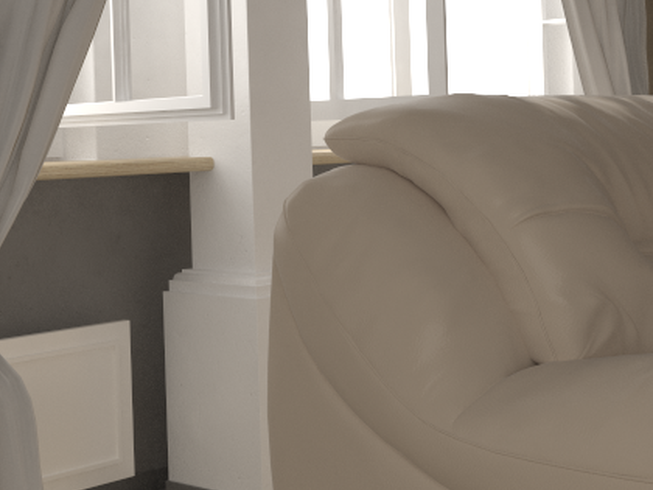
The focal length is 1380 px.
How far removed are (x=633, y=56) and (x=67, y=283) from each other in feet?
5.28

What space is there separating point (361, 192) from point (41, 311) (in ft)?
4.35

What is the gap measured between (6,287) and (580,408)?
65.7 inches

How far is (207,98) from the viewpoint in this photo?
2.67m

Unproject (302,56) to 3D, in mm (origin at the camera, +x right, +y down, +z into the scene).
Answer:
(-55, -431, 3138)

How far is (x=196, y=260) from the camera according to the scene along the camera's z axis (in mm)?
3164

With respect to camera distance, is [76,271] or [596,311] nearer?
[596,311]

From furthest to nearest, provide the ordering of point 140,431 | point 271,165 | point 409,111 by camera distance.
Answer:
1. point 140,431
2. point 271,165
3. point 409,111

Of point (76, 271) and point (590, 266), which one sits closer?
point (590, 266)

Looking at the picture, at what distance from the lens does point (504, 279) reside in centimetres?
185

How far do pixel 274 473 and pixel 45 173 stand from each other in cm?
102

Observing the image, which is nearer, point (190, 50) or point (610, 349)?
point (610, 349)

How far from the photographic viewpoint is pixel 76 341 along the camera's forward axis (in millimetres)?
2997

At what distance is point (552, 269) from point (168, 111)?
1195 mm

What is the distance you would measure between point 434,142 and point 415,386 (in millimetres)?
355

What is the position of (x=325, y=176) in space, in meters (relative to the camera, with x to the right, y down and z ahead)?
(0.00, -0.10, 2.00)

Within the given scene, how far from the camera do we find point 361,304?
1.85 metres

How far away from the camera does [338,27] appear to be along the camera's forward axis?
11.2 feet

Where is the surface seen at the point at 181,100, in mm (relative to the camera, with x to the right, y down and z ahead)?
(-290, -288, 2728)

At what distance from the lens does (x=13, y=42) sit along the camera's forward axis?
2.12 metres

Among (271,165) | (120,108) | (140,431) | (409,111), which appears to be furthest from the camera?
(140,431)

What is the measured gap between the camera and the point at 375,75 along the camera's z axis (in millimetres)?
4195

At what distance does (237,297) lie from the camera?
302 centimetres
